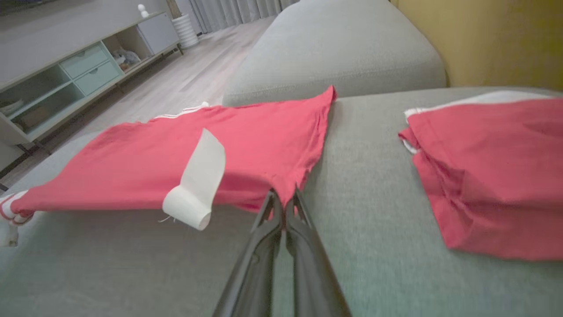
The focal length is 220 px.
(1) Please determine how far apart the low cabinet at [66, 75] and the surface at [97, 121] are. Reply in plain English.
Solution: Somewhere around 1.3 ft.
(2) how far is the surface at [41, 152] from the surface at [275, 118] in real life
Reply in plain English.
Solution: Just about 7.6 ft.
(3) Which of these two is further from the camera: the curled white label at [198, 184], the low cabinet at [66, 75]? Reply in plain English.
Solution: The low cabinet is further.
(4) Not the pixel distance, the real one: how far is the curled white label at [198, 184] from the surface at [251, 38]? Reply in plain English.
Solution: About 9.1 ft apart.
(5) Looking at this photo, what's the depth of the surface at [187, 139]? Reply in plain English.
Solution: Depth: 1.0 ft.
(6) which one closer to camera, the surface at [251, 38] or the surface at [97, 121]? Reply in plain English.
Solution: Should be the surface at [97, 121].
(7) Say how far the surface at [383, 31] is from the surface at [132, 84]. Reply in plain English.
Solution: It's about 8.8 ft.
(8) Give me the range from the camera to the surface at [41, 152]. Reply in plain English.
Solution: About 5.3 ft.
